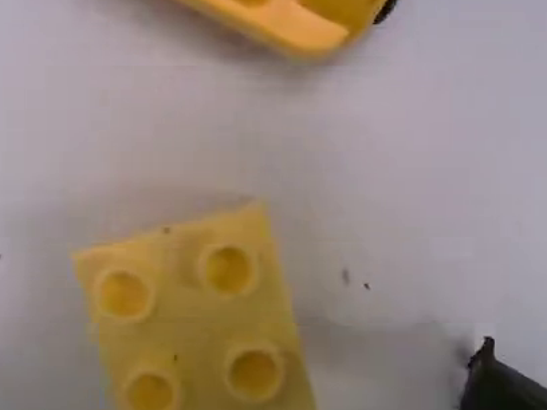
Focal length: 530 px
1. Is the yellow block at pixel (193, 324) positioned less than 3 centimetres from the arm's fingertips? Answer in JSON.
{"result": true}
